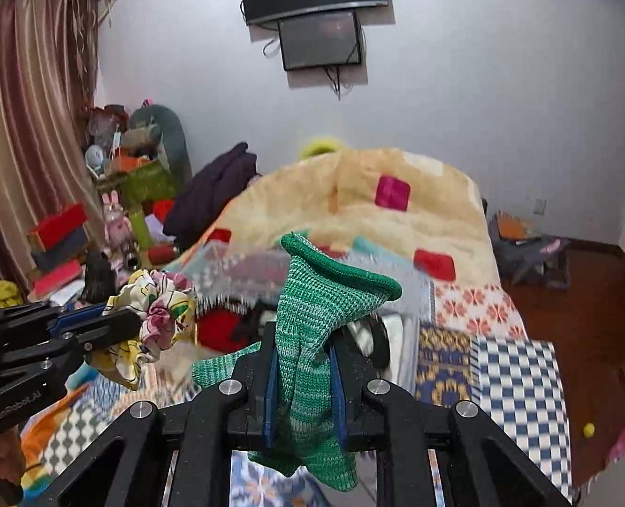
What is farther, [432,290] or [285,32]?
[285,32]

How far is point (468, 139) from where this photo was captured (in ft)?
4.163

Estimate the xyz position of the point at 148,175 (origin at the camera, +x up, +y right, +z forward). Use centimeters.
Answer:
(47.1, -97.1, 148.6)

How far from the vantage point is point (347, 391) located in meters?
0.077

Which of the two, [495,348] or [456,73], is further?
[456,73]

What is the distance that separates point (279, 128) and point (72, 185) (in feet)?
4.497

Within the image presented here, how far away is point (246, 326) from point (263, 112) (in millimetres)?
1524

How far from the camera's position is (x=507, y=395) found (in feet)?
0.743

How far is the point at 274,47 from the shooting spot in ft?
4.108

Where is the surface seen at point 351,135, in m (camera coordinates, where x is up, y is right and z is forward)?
(0.627, 0.212, 1.447)

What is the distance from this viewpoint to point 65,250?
89.4 centimetres

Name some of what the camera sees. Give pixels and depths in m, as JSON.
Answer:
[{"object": "green knit cloth", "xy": [308, 326], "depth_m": 0.101}, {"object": "bed", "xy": [514, 373], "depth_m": 0.245}]

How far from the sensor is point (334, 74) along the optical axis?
1274mm

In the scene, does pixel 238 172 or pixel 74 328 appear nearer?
pixel 74 328

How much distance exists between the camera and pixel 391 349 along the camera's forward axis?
26.1 cm

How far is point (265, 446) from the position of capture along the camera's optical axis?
0.201 ft

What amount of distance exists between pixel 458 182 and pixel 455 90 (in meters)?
0.814

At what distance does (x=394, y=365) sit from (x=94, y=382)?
0.337 metres
